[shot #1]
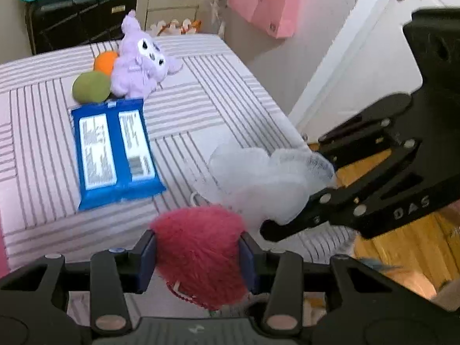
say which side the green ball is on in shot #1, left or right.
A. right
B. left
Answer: B
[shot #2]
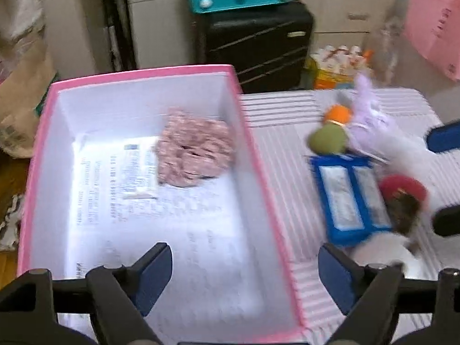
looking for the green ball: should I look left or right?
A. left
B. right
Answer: B
